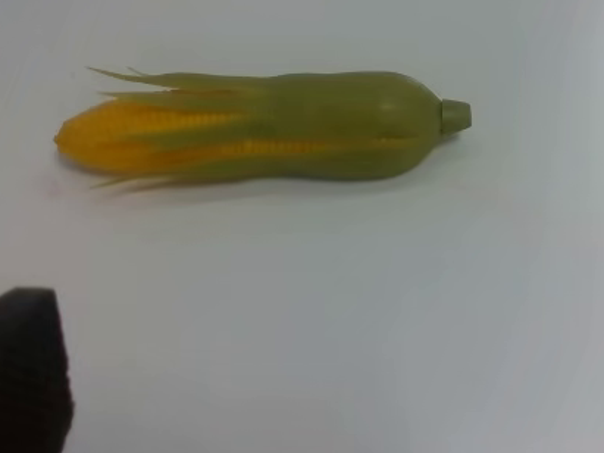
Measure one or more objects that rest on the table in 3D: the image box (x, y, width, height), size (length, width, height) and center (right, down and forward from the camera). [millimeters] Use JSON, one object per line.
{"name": "yellow green corn cob", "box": [54, 71, 416, 111], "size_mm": [194, 44, 40], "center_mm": [-17, -47, 441]}

